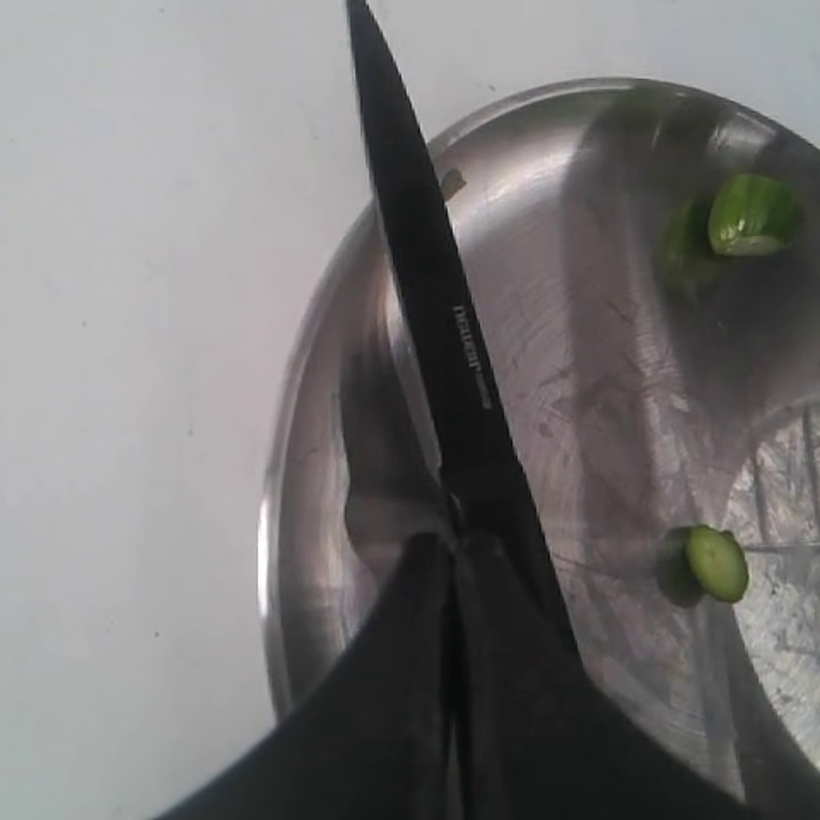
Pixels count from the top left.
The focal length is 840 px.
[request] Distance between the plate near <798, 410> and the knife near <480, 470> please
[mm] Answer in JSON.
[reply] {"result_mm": 156}
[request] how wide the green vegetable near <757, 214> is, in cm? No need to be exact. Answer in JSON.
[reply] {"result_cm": 3}
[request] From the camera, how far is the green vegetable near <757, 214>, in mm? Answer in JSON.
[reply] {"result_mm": 249}
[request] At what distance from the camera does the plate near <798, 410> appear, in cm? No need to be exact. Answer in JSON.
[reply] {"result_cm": 27}
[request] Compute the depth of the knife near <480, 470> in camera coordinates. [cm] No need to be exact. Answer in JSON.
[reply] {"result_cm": 15}
